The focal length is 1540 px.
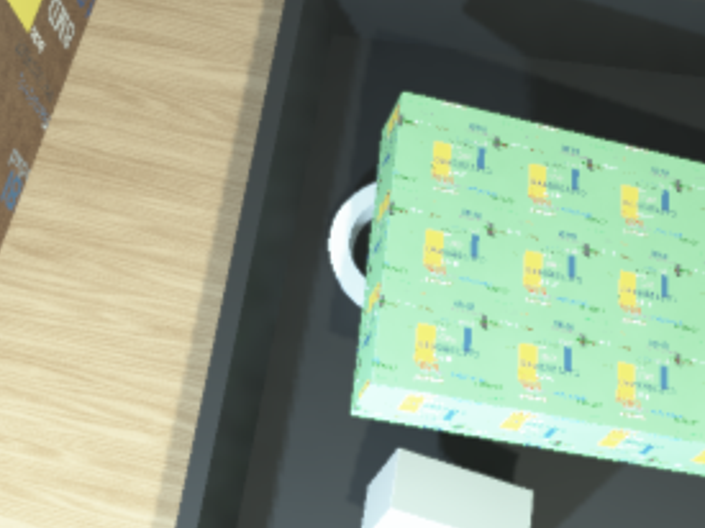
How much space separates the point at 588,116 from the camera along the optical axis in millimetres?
1215

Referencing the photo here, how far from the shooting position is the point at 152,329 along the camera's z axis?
1.196 m

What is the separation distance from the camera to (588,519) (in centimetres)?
110.4

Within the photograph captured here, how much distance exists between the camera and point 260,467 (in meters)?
1.145

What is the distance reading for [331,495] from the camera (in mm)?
1132

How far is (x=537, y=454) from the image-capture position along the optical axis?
112.5 centimetres

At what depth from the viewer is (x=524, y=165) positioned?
1.032 m

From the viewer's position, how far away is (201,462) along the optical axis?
103.0 centimetres
